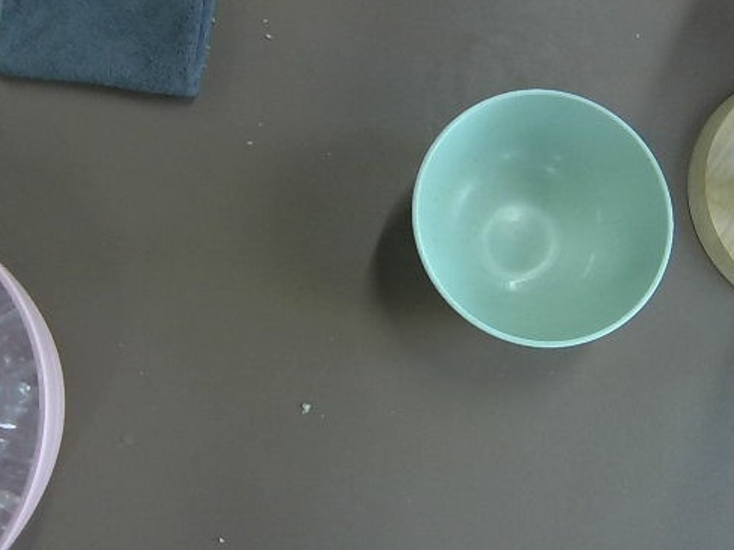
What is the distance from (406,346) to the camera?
15.57 inches

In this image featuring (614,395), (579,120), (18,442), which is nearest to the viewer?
(18,442)

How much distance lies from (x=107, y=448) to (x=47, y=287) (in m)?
0.10

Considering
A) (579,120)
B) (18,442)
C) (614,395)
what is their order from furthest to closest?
(614,395) > (579,120) > (18,442)

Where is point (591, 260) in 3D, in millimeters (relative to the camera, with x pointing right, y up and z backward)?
(124, 8, -383)

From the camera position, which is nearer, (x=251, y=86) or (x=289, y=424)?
(x=289, y=424)

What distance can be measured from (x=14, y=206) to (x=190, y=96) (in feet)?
0.39

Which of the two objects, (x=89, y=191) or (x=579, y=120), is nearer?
(x=579, y=120)

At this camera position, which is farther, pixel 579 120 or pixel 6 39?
pixel 6 39

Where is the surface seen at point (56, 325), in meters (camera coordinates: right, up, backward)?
(-0.172, -0.028, -0.390)

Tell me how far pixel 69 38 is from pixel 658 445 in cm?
41.0

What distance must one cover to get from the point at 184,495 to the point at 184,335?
0.09 meters

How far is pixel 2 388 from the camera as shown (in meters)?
0.33

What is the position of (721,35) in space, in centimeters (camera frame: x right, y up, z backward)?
(22.2, 15.1, -43.0)

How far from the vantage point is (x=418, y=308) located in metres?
0.40

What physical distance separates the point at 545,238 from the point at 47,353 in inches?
10.36

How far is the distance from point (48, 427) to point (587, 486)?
278 millimetres

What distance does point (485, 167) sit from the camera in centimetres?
38.8

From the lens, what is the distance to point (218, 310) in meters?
0.39

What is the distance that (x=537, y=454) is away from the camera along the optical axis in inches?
15.33

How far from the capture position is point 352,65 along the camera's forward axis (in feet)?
1.37

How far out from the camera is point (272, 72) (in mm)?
416

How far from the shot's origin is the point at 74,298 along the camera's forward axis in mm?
393
